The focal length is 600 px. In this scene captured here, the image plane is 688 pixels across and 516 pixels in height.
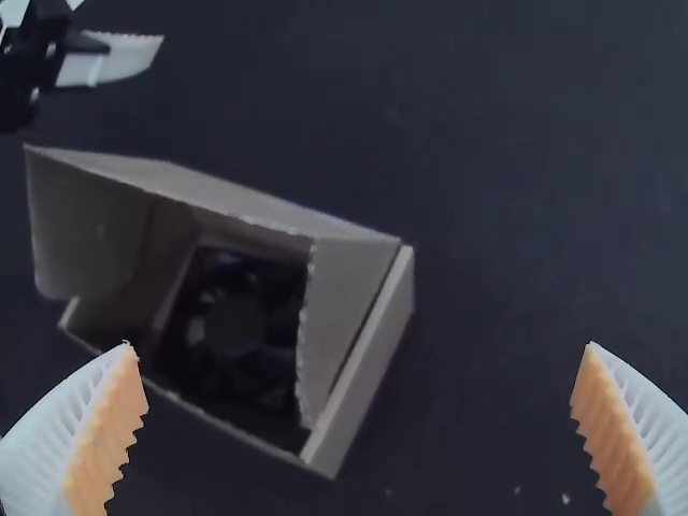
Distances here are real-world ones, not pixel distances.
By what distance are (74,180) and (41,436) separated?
0.723ft

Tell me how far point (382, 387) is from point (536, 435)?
0.349 ft

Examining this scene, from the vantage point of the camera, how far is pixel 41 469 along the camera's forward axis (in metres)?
0.093

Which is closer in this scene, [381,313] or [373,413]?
[381,313]

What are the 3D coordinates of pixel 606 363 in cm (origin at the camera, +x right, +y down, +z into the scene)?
(5.9, 2.2, 12.5)

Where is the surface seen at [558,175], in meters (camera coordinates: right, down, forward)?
(0.160, -0.074, 0.432)

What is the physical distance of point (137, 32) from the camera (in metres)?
0.576

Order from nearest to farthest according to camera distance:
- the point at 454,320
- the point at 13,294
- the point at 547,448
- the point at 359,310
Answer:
the point at 359,310 < the point at 547,448 < the point at 454,320 < the point at 13,294

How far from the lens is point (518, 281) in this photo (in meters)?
0.397

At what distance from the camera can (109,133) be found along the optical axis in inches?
19.99

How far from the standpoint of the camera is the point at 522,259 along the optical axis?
404 mm

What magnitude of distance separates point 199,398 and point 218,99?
10.90 inches

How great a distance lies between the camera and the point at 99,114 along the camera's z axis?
523mm

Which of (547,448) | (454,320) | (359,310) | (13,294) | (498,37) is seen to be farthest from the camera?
(498,37)

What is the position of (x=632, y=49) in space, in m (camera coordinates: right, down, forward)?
(0.281, -0.222, 0.490)

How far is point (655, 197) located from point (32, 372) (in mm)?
522

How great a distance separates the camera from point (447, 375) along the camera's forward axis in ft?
1.228

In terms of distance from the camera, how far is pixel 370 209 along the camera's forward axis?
43.6 cm

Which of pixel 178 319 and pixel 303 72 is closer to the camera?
pixel 178 319

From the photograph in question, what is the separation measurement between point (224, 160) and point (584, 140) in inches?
11.75

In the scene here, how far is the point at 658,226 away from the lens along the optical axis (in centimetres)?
40.3

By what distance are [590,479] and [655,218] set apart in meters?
0.209

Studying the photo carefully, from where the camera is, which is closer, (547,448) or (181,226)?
(547,448)
